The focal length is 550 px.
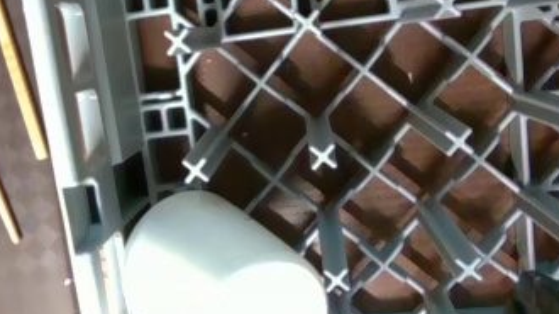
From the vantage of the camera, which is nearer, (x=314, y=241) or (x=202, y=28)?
(x=202, y=28)

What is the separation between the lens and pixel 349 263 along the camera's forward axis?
0.325m

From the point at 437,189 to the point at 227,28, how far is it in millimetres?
144

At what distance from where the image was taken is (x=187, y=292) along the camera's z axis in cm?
22.9

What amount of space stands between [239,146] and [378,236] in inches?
3.75

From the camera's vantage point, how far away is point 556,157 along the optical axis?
0.303 meters

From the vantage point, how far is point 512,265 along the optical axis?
32.3 cm

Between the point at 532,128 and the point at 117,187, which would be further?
the point at 532,128

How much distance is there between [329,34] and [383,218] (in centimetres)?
10.8

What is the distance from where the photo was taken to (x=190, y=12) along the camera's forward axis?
0.297m

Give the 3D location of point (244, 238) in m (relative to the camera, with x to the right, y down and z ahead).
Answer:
(-0.016, 0.035, 0.240)

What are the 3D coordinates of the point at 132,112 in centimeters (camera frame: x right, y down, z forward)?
(-8.0, -2.4, 29.3)

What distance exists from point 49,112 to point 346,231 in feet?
0.583

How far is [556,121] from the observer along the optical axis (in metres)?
0.281

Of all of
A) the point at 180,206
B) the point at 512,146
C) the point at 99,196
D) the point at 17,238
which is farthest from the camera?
the point at 17,238

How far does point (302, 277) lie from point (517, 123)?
14.8cm

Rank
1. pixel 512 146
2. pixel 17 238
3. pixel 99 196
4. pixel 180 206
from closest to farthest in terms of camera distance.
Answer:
pixel 99 196, pixel 180 206, pixel 512 146, pixel 17 238

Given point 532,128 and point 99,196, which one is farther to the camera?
point 532,128

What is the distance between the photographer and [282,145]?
313 millimetres

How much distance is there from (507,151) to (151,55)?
0.201m

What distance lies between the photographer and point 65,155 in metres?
0.223

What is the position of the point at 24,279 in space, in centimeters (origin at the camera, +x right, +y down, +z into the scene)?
(-16.3, 7.8, 34.3)

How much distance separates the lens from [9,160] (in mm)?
324
